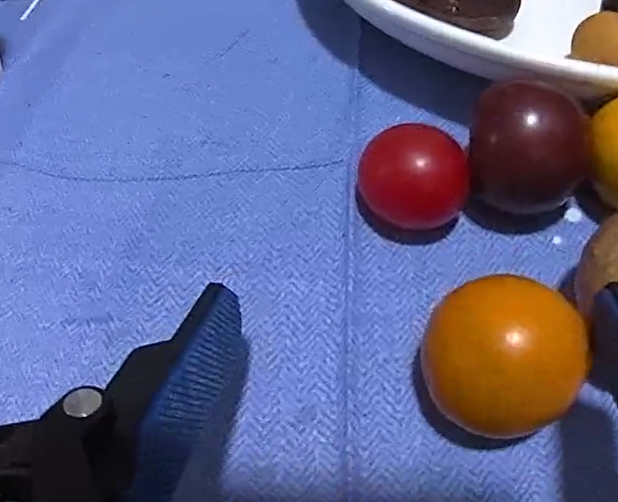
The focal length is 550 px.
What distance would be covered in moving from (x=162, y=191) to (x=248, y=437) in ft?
0.286

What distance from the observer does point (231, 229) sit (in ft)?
0.554

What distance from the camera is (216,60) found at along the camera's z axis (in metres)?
0.217

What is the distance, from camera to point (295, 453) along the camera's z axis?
0.424 feet

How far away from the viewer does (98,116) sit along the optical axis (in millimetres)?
205

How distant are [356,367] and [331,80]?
0.371ft

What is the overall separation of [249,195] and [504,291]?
9.2 cm

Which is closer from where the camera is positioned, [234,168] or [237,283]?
[237,283]

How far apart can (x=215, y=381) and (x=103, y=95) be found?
0.151m

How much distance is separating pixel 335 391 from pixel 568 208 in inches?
3.60

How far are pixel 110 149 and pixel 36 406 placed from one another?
0.097 meters

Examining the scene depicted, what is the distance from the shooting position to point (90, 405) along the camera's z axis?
0.081 m

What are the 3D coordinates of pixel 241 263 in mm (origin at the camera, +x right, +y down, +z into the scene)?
(-20, 4, 162)

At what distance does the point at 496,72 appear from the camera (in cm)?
16.3

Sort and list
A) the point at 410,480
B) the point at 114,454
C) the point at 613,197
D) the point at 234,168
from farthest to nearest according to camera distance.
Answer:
the point at 234,168
the point at 613,197
the point at 410,480
the point at 114,454

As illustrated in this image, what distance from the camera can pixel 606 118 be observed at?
0.138 metres

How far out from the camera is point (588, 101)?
0.152m

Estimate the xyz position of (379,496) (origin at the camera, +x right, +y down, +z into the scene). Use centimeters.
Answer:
(1.4, 5.9, 12.1)

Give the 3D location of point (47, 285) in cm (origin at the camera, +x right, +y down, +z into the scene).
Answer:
(-8.4, 1.4, 16.3)

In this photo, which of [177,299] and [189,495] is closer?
[189,495]

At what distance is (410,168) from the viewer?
0.143m

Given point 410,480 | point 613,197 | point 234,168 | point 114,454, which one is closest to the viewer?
point 114,454
